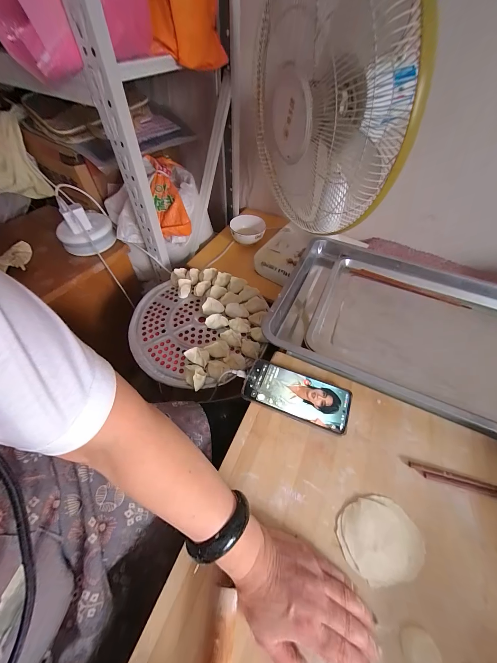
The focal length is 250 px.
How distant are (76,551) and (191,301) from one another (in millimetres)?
463

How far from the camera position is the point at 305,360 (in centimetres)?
45.7

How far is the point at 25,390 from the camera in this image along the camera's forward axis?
14.9 centimetres

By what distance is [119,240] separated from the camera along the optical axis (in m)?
0.69

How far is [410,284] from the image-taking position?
23.93 inches

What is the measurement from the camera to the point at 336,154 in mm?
513

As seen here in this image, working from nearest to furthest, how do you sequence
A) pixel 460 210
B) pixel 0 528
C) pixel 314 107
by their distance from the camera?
pixel 0 528
pixel 314 107
pixel 460 210

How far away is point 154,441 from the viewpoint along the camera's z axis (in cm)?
20.6

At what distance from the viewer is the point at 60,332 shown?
0.17 meters

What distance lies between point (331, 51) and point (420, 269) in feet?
1.57

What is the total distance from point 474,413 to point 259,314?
0.40 m

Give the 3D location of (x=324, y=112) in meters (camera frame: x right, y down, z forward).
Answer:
(0.131, -0.382, 0.430)

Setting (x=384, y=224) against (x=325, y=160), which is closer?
(x=325, y=160)

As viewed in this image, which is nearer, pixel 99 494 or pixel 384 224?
pixel 99 494

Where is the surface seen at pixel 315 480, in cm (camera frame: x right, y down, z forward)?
(9.1, 20.0, 34.9)

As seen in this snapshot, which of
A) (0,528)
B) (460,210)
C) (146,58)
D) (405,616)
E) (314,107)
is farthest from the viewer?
(460,210)

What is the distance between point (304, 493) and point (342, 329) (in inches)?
11.76

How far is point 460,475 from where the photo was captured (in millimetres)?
356

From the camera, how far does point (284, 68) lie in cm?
40.3

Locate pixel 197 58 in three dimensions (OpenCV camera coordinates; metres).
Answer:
(-0.138, -0.738, 0.656)

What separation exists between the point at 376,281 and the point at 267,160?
1.358ft

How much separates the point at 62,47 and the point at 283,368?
0.62m
